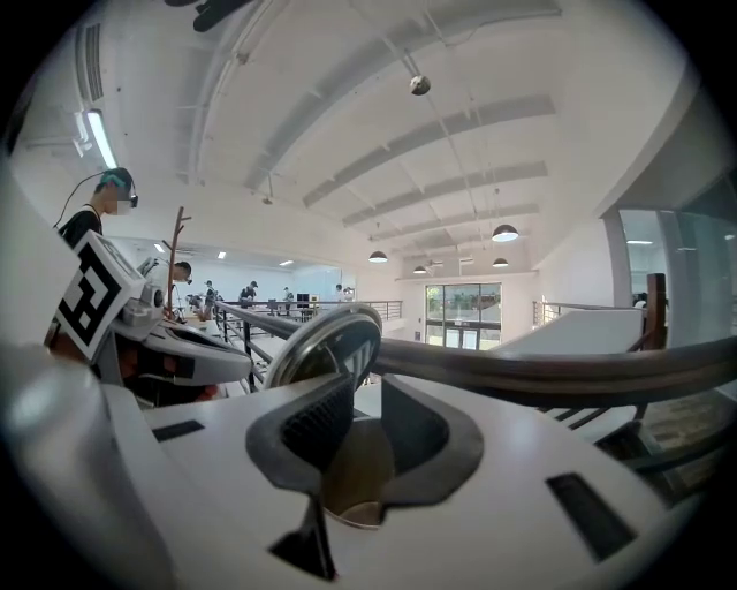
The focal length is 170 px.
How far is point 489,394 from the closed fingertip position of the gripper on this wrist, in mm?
258

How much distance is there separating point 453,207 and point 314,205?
3.720 m

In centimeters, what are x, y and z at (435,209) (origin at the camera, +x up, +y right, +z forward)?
(224.9, 180.3, 427.3)

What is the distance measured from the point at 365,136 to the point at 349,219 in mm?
2825

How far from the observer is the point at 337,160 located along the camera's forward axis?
288.5 cm

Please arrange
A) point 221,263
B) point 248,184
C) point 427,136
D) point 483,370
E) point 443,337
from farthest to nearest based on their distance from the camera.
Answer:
point 443,337
point 221,263
point 248,184
point 427,136
point 483,370

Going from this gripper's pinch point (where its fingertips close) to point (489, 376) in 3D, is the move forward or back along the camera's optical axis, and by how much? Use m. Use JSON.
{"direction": "forward", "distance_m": 0.118}

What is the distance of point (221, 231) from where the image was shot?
3.254 meters

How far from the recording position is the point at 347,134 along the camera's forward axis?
7.401 feet

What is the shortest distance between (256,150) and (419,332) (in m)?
6.729

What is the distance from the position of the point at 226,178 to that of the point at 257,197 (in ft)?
3.273

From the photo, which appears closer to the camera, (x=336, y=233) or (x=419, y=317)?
(x=336, y=233)

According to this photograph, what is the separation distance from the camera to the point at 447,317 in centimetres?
574.6

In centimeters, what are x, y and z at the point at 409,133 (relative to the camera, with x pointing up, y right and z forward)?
(260.8, 65.8, 221.8)

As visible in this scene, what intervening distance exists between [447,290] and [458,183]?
3.554m

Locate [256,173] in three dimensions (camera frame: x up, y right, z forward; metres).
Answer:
(2.420, -2.300, 2.759)

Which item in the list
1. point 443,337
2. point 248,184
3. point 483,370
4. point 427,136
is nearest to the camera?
point 483,370

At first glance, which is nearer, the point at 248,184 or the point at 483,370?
the point at 483,370

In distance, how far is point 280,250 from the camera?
13.863ft

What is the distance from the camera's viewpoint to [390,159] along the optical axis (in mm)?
2622

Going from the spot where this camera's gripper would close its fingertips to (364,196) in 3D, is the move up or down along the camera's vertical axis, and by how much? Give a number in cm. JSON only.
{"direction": "up", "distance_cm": 247.9}

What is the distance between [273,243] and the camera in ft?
13.522

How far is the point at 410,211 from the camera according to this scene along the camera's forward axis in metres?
4.471

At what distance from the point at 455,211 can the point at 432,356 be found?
511.1 cm

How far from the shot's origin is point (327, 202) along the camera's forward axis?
4244 mm

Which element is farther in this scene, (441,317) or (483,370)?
(441,317)

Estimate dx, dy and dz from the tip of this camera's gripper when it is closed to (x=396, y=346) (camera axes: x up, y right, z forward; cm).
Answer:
(-5.9, 6.4, 24.0)
